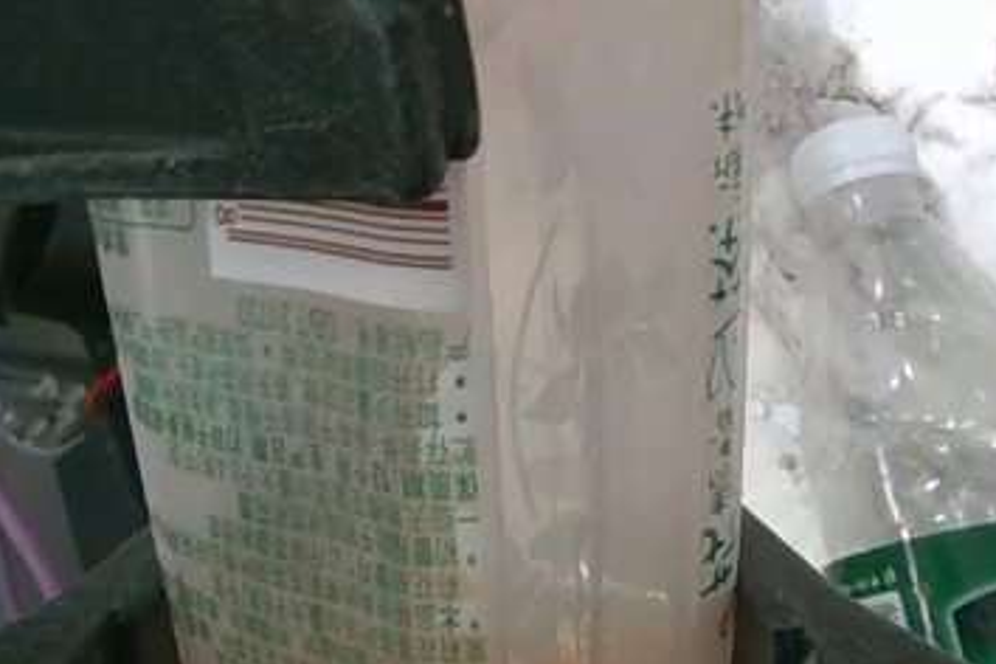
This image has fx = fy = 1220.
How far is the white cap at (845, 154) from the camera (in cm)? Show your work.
Physical span ≈ 3.1 cm
Endpoints: (790, 170), (910, 137)
Span in the image = √((910 - 790)² + (170 - 137)²) = 124 px
Depth = focal length × physical span / span in the image = 1220 × 3.1 / 124 = 30.5 cm
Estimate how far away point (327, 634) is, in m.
0.10
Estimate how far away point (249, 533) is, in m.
0.10
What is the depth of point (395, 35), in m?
0.07
